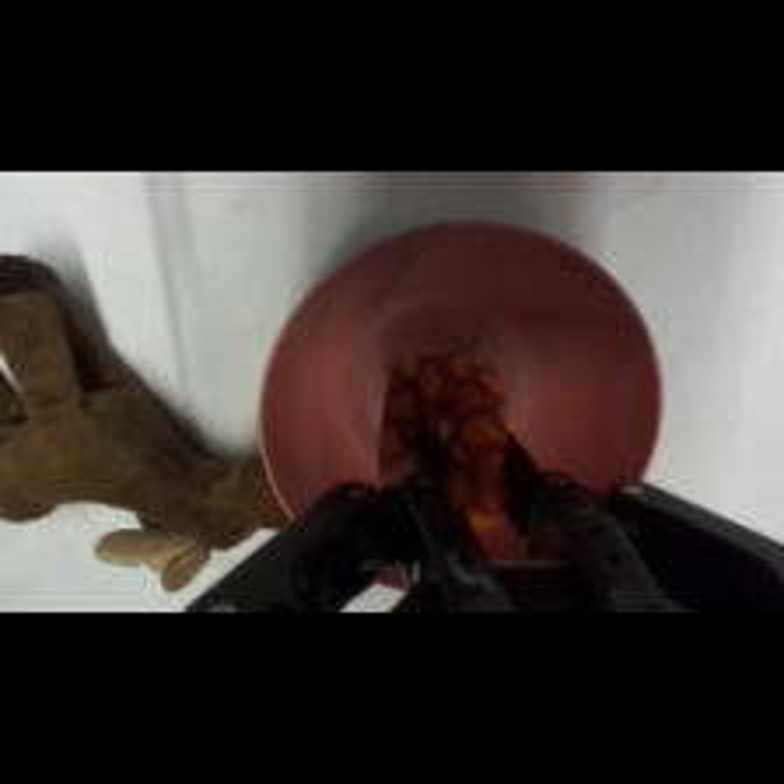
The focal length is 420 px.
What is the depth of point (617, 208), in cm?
21.6
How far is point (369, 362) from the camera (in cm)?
23.4
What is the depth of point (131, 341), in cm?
23.8
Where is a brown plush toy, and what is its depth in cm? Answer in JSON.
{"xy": [89, 446], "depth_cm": 20.2}
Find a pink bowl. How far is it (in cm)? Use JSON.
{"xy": [579, 351], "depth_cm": 20.9}
